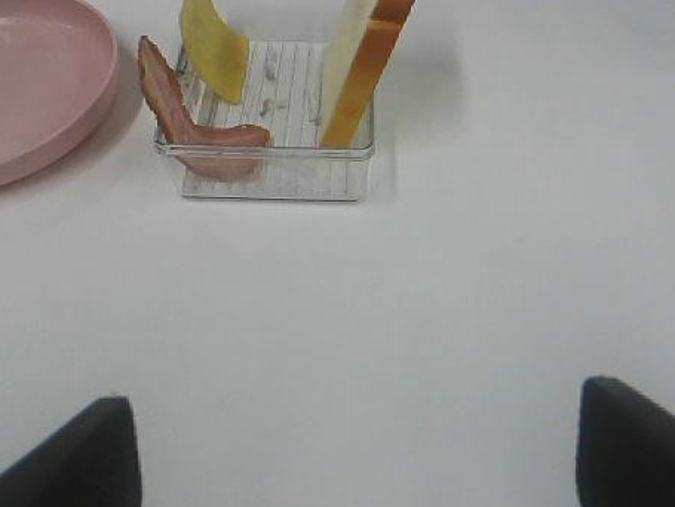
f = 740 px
**How far is point (238, 63) from me, looking through this camera in cm?**
55.5

**Estimate, in the real 3D scene, the distance from point (567, 107) to point (238, 63). Use cm.**
24.3

**For my depth test, please say which of point (260, 85) and point (533, 285) is the farther object.**
point (260, 85)

**depth of point (522, 22)
Use cm.**
59.6

**What's the z-distance of point (567, 107) from the camera in cm?**
53.0

**What depth would a depth sensor at the camera report for point (294, 331) in cm?**
41.2

**Checking: how far is point (192, 232) from my camera right now in cm?**
46.0

